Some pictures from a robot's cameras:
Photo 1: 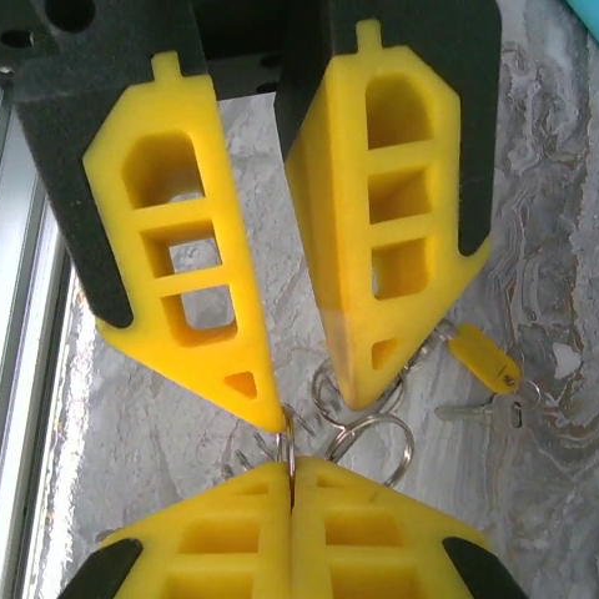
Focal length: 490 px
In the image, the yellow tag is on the right.
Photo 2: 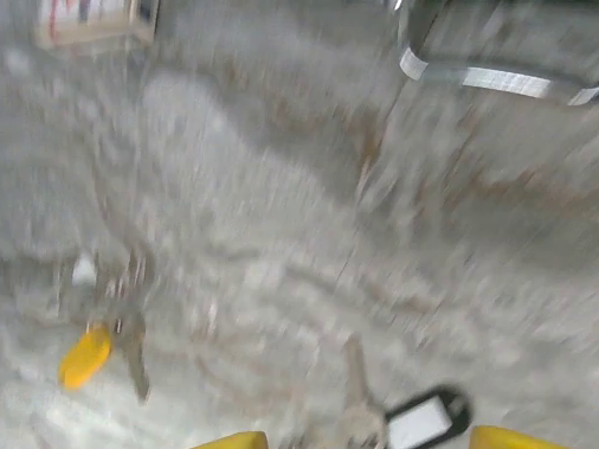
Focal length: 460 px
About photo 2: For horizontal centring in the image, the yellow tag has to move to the right.
